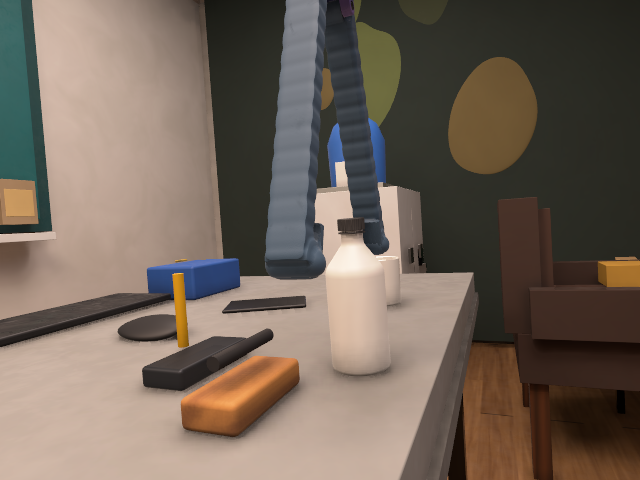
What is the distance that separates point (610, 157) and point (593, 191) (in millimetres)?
224

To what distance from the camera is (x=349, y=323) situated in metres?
0.479

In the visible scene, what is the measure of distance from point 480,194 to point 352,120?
2.678 metres

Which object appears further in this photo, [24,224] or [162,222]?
[162,222]

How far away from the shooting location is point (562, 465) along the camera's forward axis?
1556 mm

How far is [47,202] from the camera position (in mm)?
2410

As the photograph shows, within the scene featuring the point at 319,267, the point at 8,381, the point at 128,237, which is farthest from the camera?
the point at 128,237

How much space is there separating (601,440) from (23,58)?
3325mm

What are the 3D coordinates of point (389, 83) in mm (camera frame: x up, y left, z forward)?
(1146, -509, 3119)

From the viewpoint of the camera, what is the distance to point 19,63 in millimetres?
2293

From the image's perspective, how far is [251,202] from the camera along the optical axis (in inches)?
142.84

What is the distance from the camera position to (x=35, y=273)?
2.383m

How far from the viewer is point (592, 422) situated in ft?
6.076

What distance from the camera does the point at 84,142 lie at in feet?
8.890

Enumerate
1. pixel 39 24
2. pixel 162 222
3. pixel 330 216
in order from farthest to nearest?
pixel 162 222 > pixel 39 24 > pixel 330 216

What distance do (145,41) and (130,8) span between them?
0.751ft

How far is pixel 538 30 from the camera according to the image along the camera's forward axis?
274.5 centimetres

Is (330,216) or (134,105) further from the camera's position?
(134,105)

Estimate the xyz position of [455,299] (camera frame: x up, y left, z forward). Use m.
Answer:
(-0.125, -0.285, 0.896)

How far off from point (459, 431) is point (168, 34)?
3.563m

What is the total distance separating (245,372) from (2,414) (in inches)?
10.22

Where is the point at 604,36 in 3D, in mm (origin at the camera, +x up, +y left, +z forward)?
(1248, -1745, 2613)

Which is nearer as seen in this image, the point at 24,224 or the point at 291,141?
the point at 291,141
